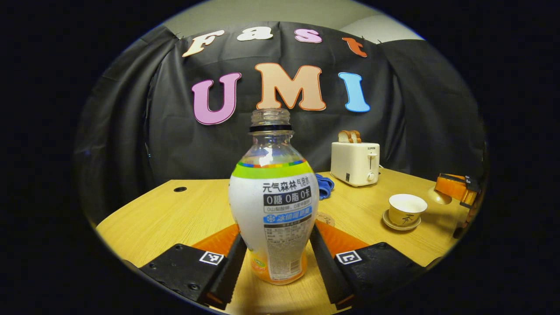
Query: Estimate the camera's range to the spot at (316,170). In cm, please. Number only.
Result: 77.0
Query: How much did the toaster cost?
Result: Can't tell from the photo.
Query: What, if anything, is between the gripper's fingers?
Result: A plastic drink bottle with a mostly white label is between the fingers.
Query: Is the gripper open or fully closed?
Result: Open, at least partly.
